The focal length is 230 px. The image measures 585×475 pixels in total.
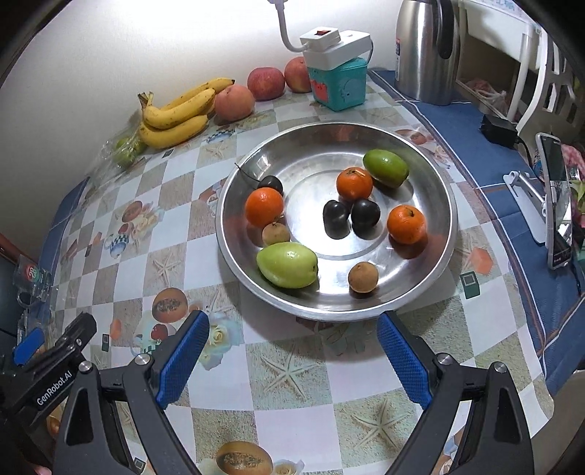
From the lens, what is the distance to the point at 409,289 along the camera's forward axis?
0.149 metres

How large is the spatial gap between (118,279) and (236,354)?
0.218m

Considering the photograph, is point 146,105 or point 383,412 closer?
point 383,412

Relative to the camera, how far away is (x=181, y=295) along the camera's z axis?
0.221 meters

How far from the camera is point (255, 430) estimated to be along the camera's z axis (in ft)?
0.483

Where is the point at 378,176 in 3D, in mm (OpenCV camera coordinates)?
(93, -79, 216)

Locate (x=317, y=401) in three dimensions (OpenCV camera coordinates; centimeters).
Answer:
(2.2, 12.3, 15.3)

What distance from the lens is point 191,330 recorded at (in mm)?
91

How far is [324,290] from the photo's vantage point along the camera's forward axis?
0.194 meters

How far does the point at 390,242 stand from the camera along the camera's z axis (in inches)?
7.97

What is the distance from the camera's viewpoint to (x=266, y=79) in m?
0.330

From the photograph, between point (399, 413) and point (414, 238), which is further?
point (414, 238)

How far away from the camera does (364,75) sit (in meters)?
0.261

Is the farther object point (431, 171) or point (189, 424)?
point (431, 171)

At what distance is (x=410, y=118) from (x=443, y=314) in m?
0.298

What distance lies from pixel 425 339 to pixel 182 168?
1.283ft

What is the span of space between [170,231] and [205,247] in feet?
0.229
